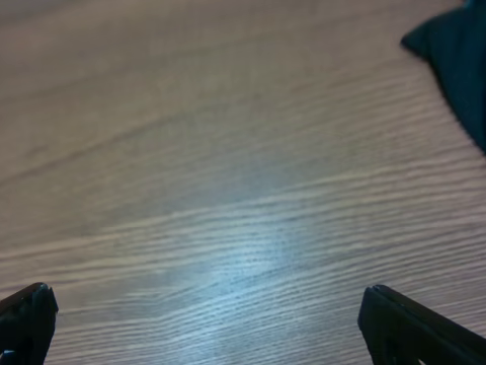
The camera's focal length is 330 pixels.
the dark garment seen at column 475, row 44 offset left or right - 27.1 cm to the right.
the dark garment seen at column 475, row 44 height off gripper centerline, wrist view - 6.0 cm up.
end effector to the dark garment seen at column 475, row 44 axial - 29.0 cm.
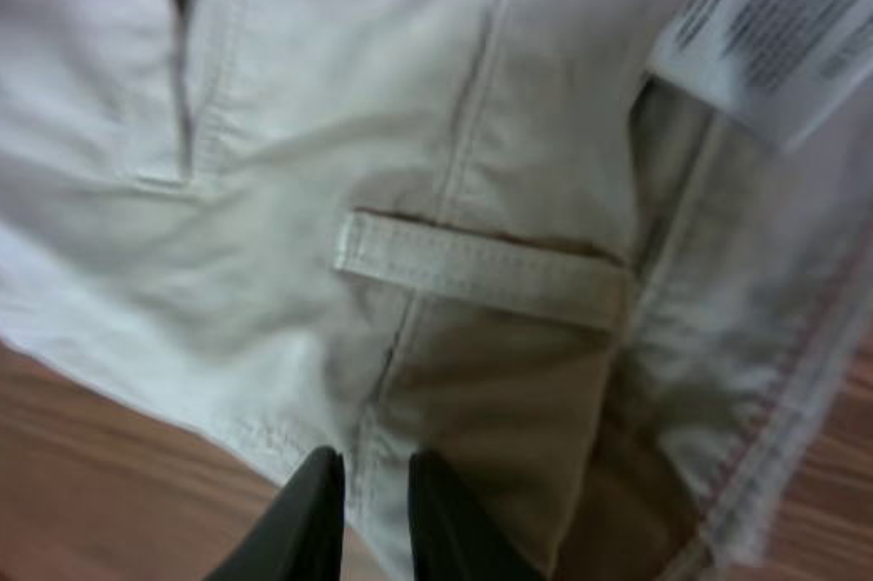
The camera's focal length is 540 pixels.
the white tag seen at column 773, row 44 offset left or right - 8.6 cm to the right.
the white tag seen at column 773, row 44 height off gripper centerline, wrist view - 6.9 cm up.
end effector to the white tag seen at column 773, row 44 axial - 5.5 cm.
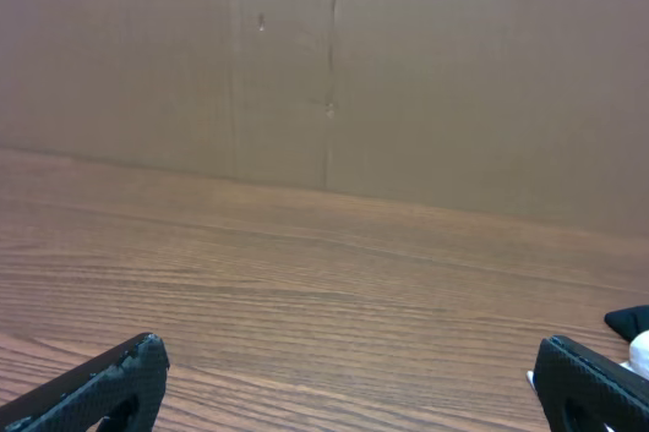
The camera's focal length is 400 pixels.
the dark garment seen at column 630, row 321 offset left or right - 27.2 cm to the right.
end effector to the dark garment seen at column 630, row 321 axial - 23.6 cm.
